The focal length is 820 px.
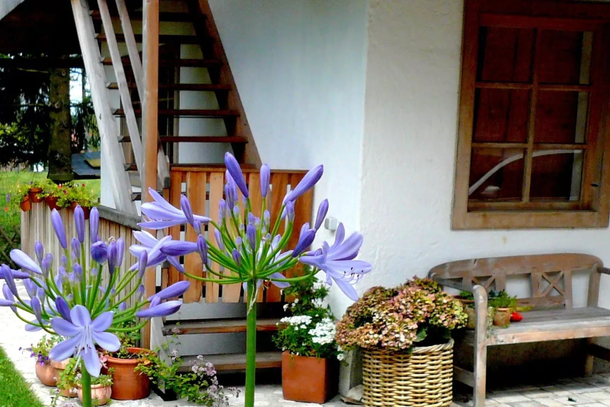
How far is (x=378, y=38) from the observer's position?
5471 mm

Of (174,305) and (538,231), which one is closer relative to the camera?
(174,305)

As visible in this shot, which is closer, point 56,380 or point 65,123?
point 56,380

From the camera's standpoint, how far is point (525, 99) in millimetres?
6075

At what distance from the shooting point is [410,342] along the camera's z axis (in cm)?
498

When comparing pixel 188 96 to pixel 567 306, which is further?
pixel 188 96

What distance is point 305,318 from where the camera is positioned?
18.6 ft

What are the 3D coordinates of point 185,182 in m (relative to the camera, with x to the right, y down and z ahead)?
(-0.82, -0.15, 5.70)

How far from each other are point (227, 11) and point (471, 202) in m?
3.30

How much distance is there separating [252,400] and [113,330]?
333 mm

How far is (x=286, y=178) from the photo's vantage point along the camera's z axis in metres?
5.86

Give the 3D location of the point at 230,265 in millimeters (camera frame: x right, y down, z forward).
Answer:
(-175, 147, 1933)

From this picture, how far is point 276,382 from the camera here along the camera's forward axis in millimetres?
6081

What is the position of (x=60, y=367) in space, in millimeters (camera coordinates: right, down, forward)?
(-1686, 1124, 5654)

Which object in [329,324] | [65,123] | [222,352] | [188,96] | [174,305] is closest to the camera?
[174,305]

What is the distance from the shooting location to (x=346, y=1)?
5.74 meters

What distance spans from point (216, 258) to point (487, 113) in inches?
171

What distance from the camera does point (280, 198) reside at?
19.2 feet

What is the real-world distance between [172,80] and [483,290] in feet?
16.7

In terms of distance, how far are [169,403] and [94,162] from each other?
1261 cm

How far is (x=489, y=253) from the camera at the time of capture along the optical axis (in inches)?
233

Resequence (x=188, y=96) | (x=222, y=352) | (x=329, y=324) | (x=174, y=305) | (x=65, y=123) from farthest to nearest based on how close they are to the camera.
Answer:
(x=65, y=123), (x=188, y=96), (x=222, y=352), (x=329, y=324), (x=174, y=305)

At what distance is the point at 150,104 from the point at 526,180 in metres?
2.76
